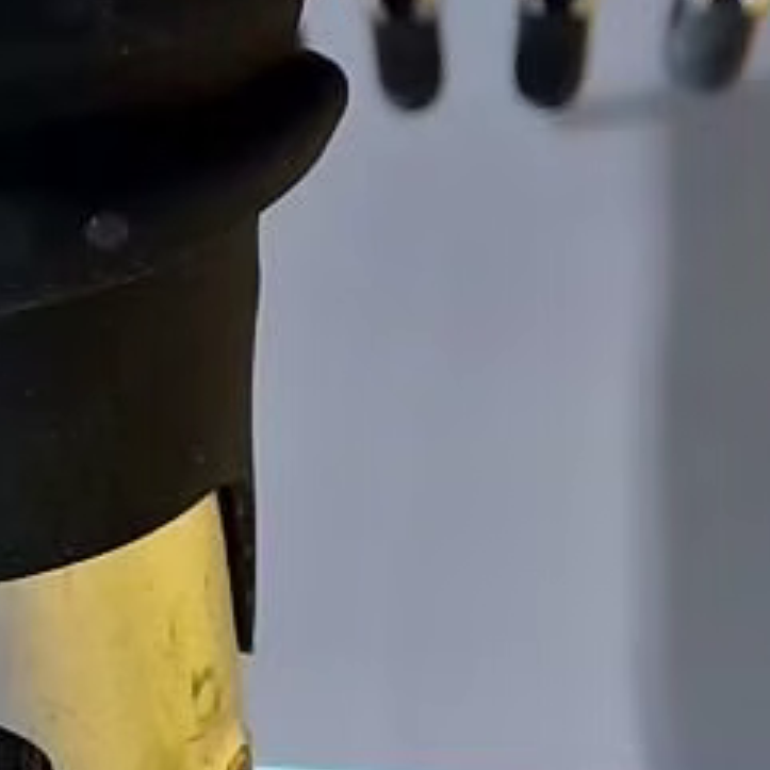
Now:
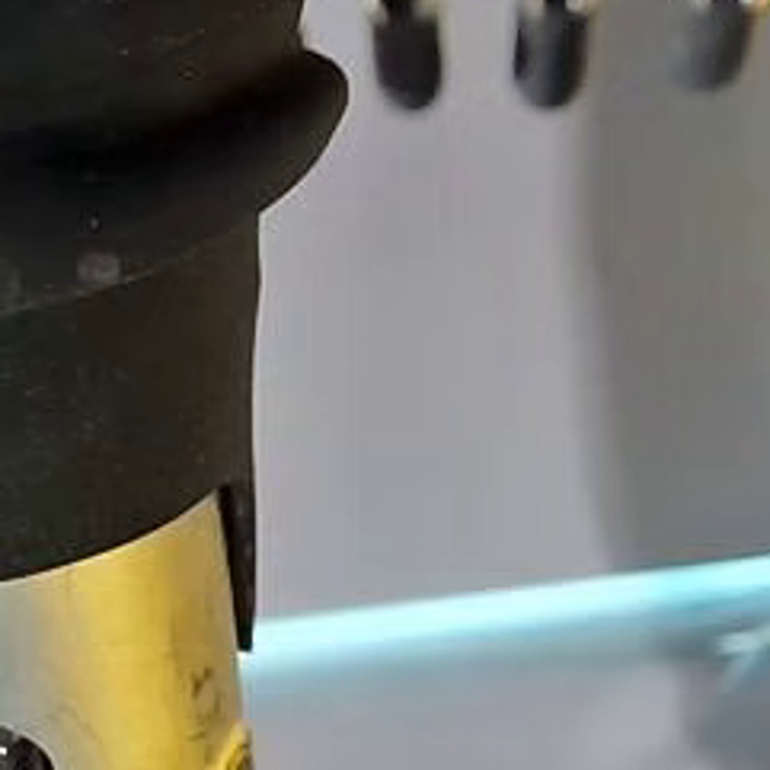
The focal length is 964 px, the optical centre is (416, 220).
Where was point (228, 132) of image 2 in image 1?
on the gripper
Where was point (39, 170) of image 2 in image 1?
on the gripper
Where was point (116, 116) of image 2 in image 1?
on the gripper
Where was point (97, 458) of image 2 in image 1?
on the gripper
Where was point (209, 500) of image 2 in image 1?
on the gripper
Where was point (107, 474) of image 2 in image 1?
on the gripper
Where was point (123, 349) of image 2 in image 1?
on the gripper
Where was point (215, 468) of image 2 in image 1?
on the gripper
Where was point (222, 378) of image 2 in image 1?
on the gripper
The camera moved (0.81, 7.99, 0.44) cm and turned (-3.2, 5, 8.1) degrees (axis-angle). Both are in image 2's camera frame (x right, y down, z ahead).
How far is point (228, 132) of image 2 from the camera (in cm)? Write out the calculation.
Same point in image 1: it moves with the camera, so can't triangulate
Depth by eye ≈ 6.8 cm
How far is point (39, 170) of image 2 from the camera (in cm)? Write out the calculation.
Same point in image 1: it moves with the camera, so can't triangulate
Depth by eye ≈ 6.0 cm
